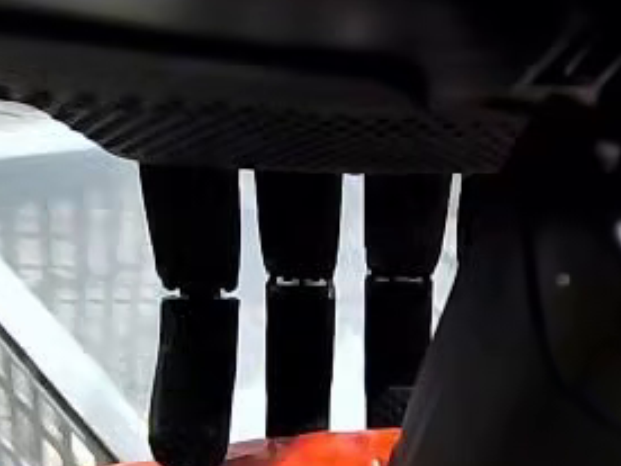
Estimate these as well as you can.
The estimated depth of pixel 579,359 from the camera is 0.050 m.
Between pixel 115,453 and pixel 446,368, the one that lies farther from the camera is pixel 115,453.
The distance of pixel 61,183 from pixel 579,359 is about 0.249 m.
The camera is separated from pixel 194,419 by 0.136 m.
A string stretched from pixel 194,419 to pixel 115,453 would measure 0.032 m.
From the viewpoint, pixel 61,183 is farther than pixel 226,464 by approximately 0.134 m.
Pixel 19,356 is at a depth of 0.178 m.
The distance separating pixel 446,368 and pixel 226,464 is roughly 0.088 m.
